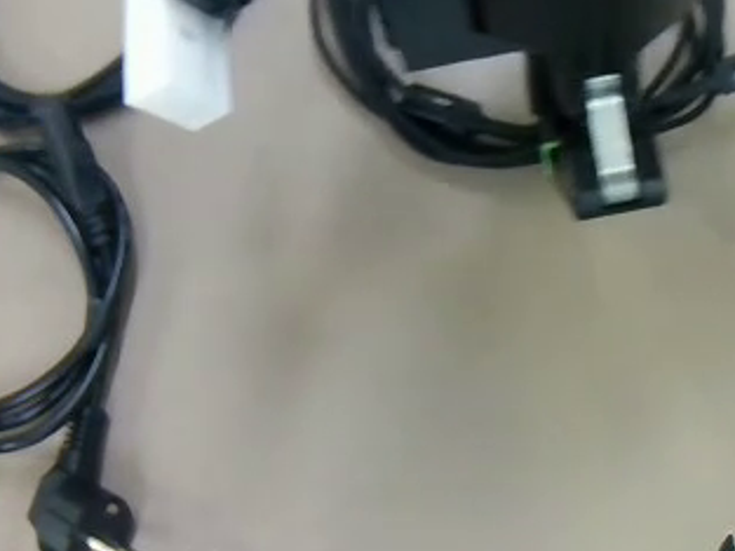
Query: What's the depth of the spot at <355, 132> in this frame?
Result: Roughly 35.5 cm from the viewpoint.
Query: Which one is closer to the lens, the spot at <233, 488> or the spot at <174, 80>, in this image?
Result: The spot at <174, 80> is nearer the lens.
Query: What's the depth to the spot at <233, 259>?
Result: It's roughly 35.0 cm from the lens.
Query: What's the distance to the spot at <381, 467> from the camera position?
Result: Its depth is about 32.2 cm.
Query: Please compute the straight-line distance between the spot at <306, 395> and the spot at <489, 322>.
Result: Somewhere around 7.7 cm.
